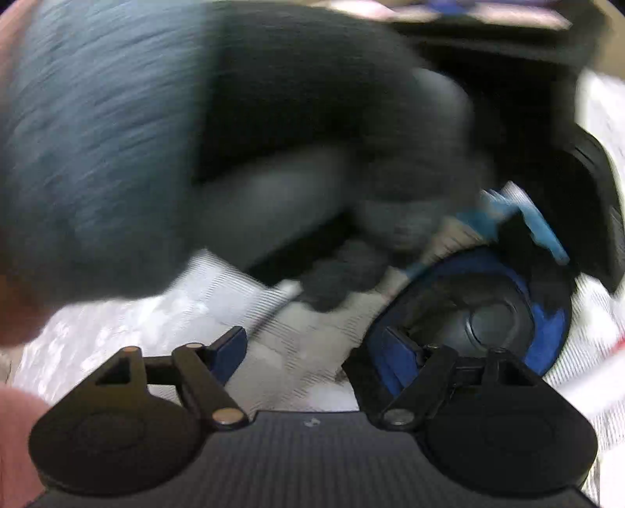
Measured in 3D, the distance from pixel (182, 314) to pixel (488, 338) is 274 millimeters.
In the depth comparison of pixel (190, 354) and pixel (182, 314), the closer one is pixel (190, 354).
The z-distance from the camera to pixel (364, 457) is 45 millimeters.
The depth of pixel (488, 338) is 133 millimeters.
The distance from pixel (302, 317) to pixel (190, 354) is 141 millimeters.
Pixel (202, 468) appears at a camera distance of 40 millimeters.
Pixel (201, 392) is at a depth of 65 millimeters.
